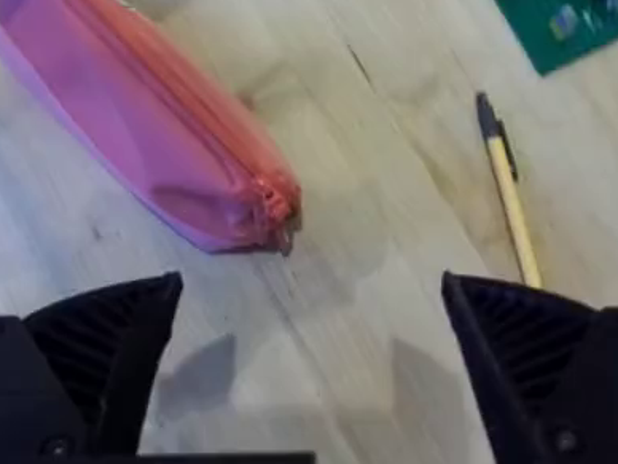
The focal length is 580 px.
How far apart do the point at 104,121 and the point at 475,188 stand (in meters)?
0.24

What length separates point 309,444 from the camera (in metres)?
0.36

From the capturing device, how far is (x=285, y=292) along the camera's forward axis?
374 millimetres

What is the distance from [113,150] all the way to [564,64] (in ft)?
1.05

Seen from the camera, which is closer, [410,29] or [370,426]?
[370,426]

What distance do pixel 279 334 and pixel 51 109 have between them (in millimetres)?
202

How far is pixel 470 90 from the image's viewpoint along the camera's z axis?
415 mm

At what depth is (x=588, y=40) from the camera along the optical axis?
0.43 metres

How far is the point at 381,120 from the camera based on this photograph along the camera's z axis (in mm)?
404

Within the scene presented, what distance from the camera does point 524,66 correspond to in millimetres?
423

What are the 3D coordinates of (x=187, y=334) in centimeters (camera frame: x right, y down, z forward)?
(-7.6, 6.4, 36.3)

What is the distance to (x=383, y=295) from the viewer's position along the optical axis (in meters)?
0.38

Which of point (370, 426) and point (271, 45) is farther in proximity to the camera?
point (271, 45)

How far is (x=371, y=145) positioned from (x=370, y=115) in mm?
22

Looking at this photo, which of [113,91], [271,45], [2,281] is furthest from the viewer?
[271,45]

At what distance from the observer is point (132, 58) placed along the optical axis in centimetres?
30.1

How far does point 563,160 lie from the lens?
41.3cm

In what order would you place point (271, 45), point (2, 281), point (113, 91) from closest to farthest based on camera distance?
point (113, 91)
point (2, 281)
point (271, 45)

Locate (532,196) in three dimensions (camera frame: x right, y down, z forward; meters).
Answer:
(0.155, -0.024, 0.406)

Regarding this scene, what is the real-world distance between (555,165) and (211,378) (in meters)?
0.28

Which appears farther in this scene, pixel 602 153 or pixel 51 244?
pixel 602 153

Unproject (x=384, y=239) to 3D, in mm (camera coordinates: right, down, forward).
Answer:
(50, 5, 388)

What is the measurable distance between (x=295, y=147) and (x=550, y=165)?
7.10 inches
